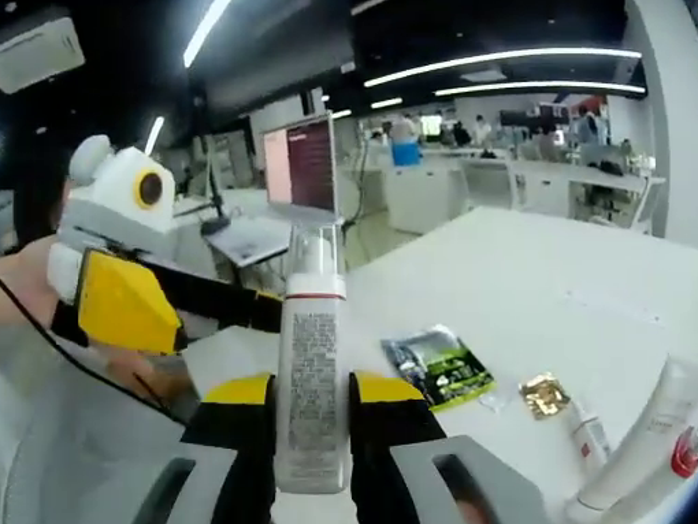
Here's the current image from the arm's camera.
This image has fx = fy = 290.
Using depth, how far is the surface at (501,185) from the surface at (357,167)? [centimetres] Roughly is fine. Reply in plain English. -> I get 210 centimetres.
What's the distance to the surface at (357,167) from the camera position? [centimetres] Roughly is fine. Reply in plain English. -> Maybe 352 centimetres.
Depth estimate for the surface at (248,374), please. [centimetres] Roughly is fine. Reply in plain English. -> I'd estimate 40 centimetres.
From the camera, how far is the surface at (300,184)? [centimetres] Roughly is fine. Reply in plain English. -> That's 71 centimetres.
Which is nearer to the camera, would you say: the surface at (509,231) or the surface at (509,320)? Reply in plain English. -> The surface at (509,320).
